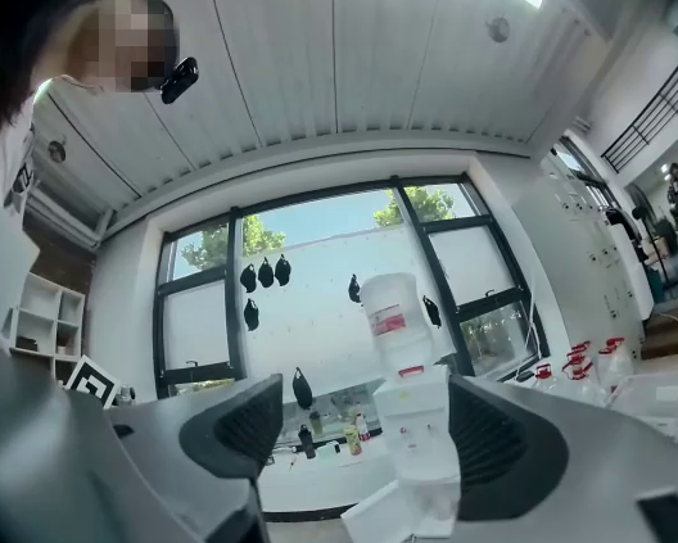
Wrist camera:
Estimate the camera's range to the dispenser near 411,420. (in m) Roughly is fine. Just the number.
0.59
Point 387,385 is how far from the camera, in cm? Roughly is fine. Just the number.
73
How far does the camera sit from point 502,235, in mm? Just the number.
1569
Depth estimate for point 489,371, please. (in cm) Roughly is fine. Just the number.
124
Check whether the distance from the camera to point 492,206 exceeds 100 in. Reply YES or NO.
NO
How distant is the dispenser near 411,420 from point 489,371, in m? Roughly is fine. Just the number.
1.24
